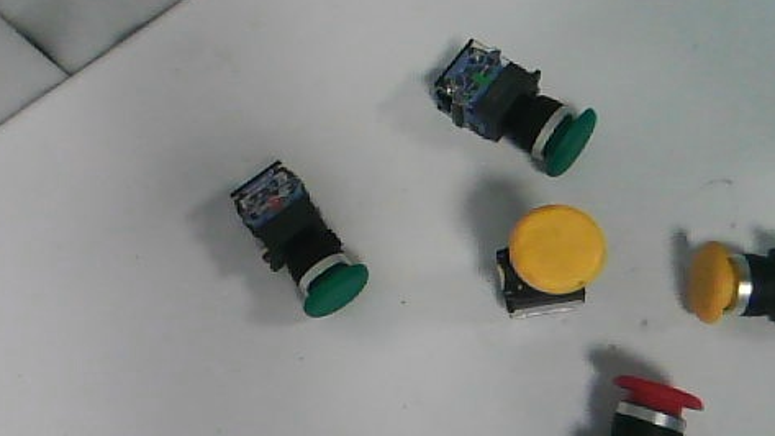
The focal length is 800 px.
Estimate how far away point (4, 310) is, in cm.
42.4
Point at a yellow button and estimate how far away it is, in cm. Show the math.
Position in the image: (559, 251)
Edges: (508, 249), (605, 249)
Span in pixels = 605 - 508 = 97 px
Actual span ~ 3.9 cm
Distance from the camera = focal length * actual span / span in pixels = 800 * 3.9 / 97 = 32.2 cm
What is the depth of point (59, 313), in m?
0.420
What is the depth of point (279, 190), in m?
0.405
